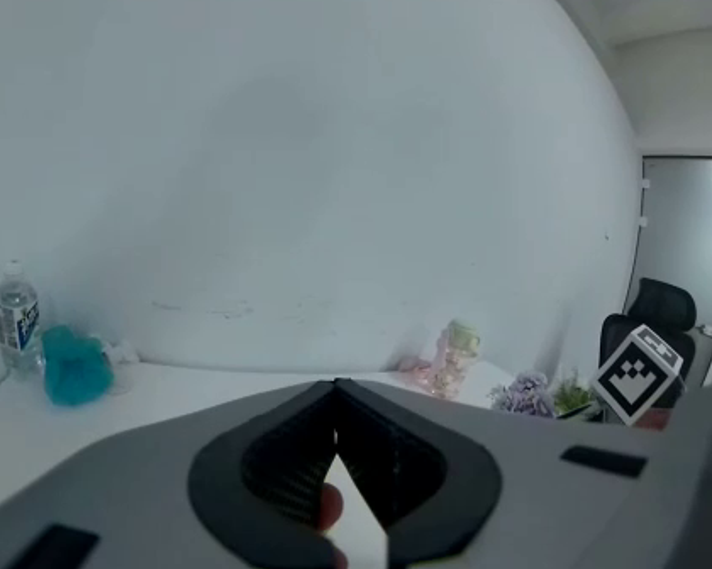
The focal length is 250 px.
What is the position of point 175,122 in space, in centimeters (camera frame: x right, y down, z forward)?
(-31.8, -28.2, 33.1)

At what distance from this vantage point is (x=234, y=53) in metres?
0.330

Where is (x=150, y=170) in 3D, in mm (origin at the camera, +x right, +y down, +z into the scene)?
(-361, -194, 337)

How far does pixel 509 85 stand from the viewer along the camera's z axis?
2.032ft

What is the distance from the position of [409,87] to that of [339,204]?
0.335 m

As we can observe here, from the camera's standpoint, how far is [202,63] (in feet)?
1.029

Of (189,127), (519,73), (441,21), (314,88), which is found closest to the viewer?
(189,127)

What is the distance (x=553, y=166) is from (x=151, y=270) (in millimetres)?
1288

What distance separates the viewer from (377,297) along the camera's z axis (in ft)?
1.977

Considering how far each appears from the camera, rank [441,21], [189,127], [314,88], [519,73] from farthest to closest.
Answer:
1. [519,73]
2. [441,21]
3. [314,88]
4. [189,127]

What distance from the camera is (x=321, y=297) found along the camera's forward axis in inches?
21.40

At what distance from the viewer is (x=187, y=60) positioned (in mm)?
299

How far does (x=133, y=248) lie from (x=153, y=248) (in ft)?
0.131

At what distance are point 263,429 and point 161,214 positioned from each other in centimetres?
46.5

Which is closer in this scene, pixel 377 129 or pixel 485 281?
pixel 377 129

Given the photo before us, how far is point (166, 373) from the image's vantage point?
1.359 ft

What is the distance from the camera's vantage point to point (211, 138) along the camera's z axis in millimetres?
366

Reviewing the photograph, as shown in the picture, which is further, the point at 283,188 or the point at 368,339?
the point at 368,339

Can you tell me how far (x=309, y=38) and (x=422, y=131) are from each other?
1.083 feet

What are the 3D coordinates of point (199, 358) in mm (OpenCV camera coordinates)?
(-316, 160, 467)

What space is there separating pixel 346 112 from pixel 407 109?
15.7 cm

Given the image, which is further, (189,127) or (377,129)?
(377,129)

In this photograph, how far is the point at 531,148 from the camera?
72.1 centimetres
